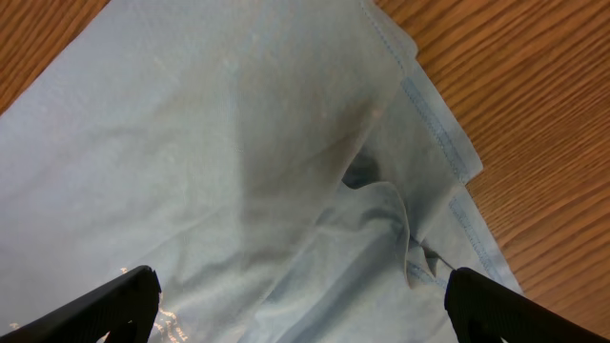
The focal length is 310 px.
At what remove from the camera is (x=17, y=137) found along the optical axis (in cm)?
21.2

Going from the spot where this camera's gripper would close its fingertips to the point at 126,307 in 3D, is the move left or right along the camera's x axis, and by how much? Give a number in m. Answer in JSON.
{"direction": "left", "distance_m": 0.045}

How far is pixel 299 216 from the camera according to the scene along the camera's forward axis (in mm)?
218

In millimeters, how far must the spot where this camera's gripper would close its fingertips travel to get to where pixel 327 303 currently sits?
163

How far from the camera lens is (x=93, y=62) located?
0.193m

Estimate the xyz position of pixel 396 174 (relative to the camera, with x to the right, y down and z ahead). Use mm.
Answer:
(63, 3, 206)

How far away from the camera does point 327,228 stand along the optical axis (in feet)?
0.723

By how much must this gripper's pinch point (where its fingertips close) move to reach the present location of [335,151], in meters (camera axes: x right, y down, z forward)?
(0.022, -0.047, 0.108)

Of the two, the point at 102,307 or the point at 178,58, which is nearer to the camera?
the point at 102,307

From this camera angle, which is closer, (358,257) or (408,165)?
(408,165)

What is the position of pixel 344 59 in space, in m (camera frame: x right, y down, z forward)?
(0.025, -0.066, 0.185)

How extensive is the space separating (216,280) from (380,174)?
0.147 meters

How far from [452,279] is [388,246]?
132mm

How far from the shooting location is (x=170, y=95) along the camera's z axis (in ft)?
0.646

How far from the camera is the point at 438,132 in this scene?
0.641 ft

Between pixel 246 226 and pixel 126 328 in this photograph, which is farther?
pixel 246 226

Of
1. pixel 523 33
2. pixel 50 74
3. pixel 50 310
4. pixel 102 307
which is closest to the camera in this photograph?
pixel 102 307

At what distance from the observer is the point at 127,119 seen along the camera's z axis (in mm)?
203

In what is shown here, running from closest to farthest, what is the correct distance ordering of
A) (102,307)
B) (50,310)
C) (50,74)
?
1. (102,307)
2. (50,74)
3. (50,310)

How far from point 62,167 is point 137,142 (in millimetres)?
62

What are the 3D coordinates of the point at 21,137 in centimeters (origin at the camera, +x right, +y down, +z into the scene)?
(-19.4, -2.3, 21.2)

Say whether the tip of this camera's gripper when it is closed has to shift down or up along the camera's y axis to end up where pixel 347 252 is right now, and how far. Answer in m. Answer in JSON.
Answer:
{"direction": "down", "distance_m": 0.025}

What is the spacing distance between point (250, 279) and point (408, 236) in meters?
0.122

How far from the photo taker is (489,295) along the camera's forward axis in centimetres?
7.5

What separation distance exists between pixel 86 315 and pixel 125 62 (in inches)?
6.83

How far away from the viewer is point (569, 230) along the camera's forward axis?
0.693 ft

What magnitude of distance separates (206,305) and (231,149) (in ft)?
0.426
